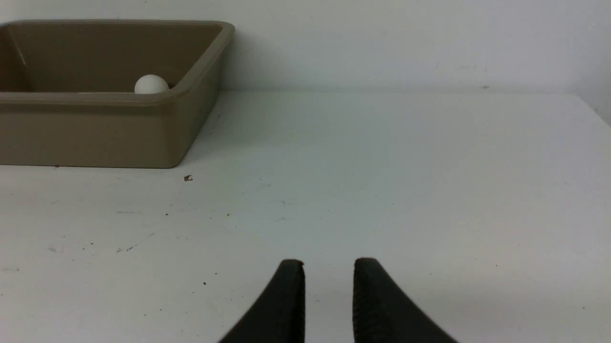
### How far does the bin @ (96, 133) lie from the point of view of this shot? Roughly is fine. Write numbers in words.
Four hundred one millimetres

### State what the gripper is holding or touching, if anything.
Nothing; the gripper is empty.

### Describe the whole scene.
A mostly bare, pale surface with some dark scuffs and specks stretches back to a light grey wall. An open brown bin sits at the upper left, with a white, rounded object visible inside it. Two dark gripper fingers reach in from the bottom edge, with nothing between them.

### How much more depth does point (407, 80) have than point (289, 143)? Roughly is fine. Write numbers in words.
One hundred three millimetres

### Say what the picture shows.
The picture shows a pale surface with an open brown bin holding a white, round object, and two dark gripper fingers in the foreground.

